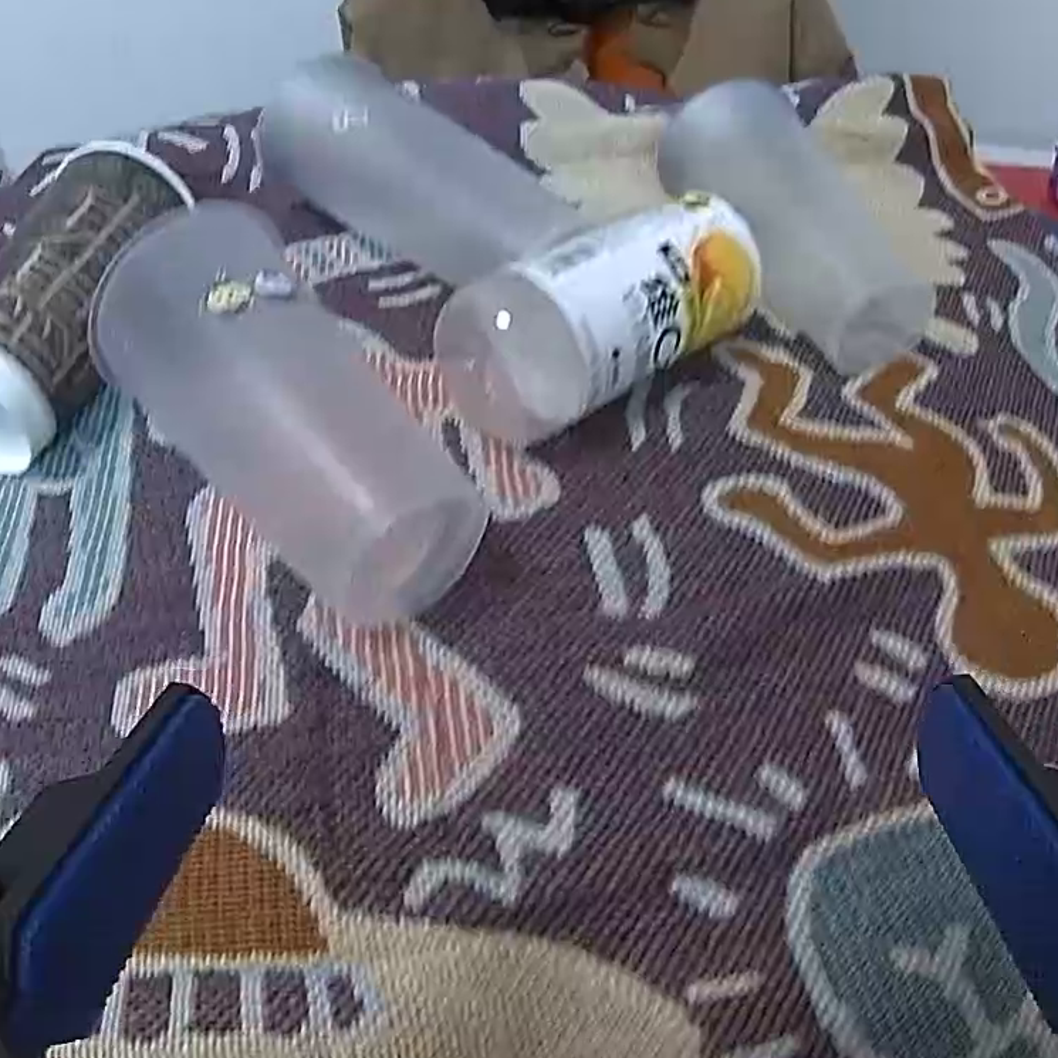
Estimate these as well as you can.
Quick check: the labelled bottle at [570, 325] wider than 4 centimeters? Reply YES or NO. YES.
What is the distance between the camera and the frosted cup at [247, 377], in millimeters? Approximately 263 millimeters.
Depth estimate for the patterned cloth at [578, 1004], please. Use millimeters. Approximately 186 millimeters.
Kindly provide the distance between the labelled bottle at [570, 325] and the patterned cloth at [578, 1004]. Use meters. Approximately 0.215 meters.
